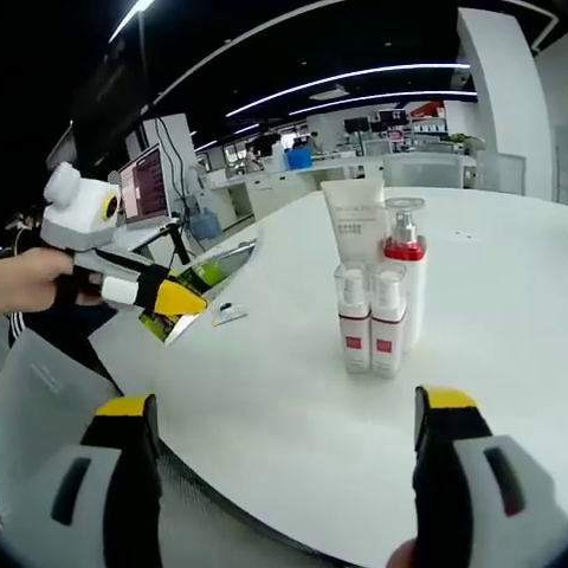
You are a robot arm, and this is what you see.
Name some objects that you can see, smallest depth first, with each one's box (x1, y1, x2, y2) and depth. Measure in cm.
1. white squeeze tube: [335, 262, 370, 374]; 19.7 cm
2. white squeeze tube: [321, 179, 385, 269]; 21.4 cm
3. computer monitor: [120, 146, 169, 228]; 65.7 cm
4. gray mesh chair: [385, 154, 463, 188]; 95.0 cm
5. gray mesh chair: [363, 138, 392, 156]; 308.2 cm
6. computer monitor: [379, 109, 409, 127]; 362.8 cm
7. computer monitor: [344, 117, 370, 134]; 400.6 cm

